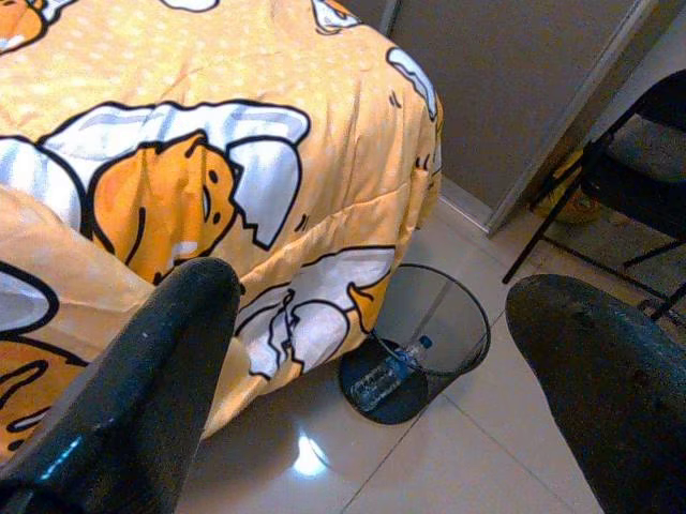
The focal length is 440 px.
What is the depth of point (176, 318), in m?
0.072
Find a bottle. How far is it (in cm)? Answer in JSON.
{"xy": [382, 380], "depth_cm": 88.5}
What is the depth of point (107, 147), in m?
0.350
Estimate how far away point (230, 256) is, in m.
0.435
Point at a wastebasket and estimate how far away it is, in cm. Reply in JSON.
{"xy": [442, 318], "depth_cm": 89.4}
